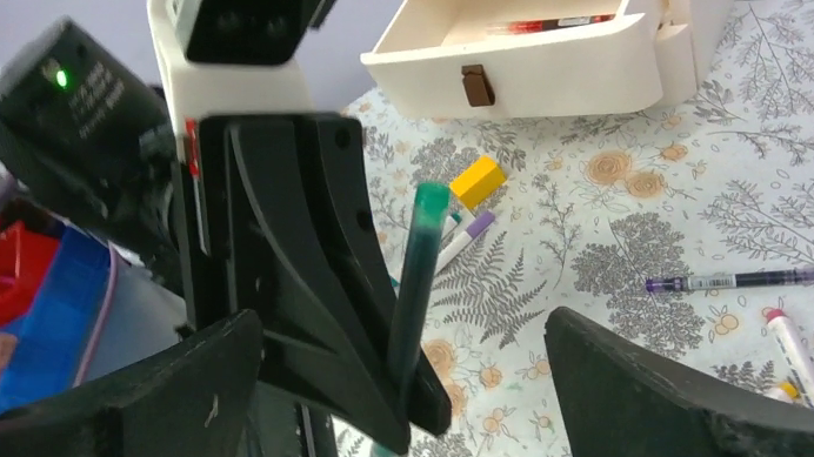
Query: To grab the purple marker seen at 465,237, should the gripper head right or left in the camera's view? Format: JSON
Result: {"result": "right"}
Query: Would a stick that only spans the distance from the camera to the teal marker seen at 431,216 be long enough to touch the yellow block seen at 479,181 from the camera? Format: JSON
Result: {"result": "no"}
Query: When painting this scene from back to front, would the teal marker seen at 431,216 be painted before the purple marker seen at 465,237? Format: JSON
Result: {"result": "no"}
